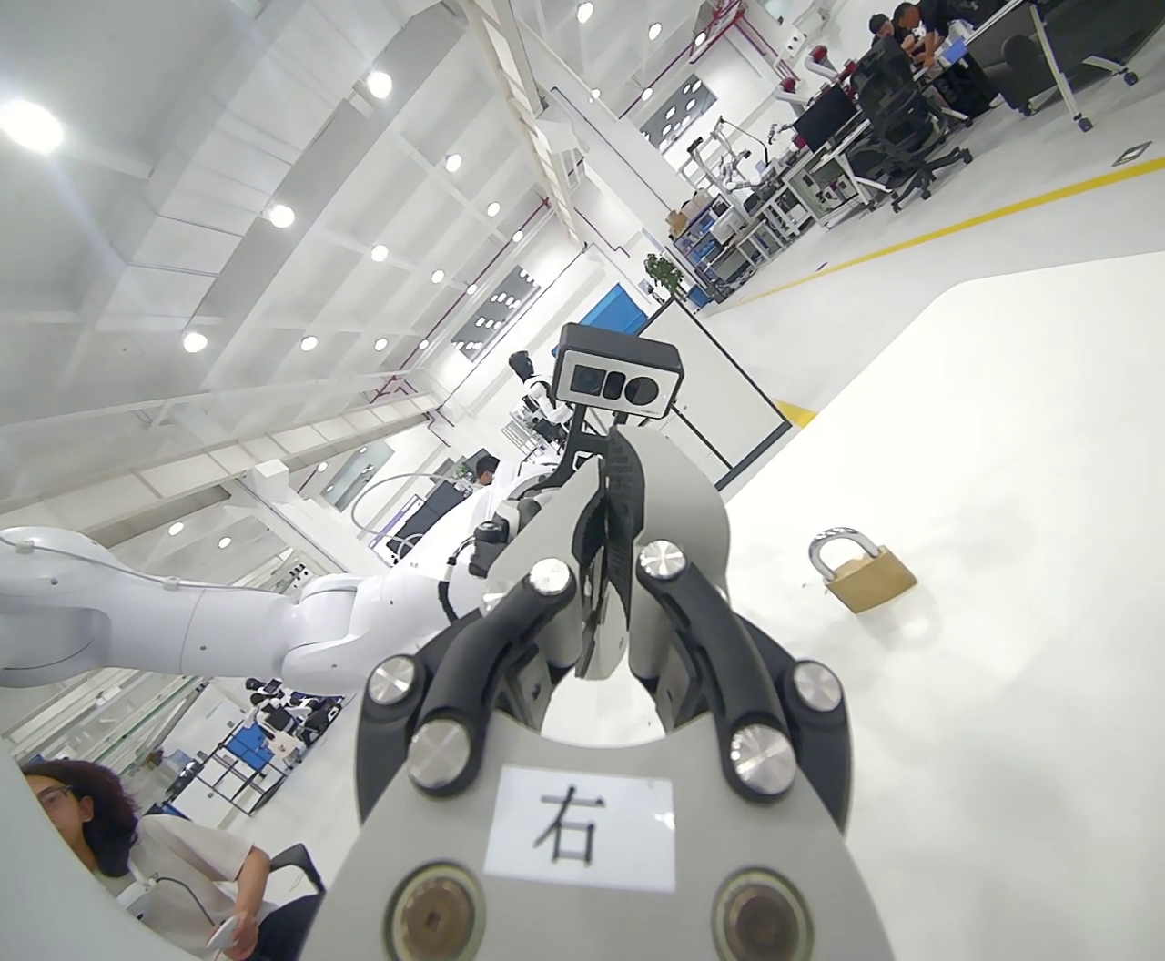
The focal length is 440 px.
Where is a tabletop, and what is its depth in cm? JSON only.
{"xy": [1001, 438], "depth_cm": 27.6}
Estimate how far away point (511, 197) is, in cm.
544.9
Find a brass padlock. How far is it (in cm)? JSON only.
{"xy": [861, 575], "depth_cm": 26.7}
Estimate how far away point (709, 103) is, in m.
5.284
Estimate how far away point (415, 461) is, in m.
5.534
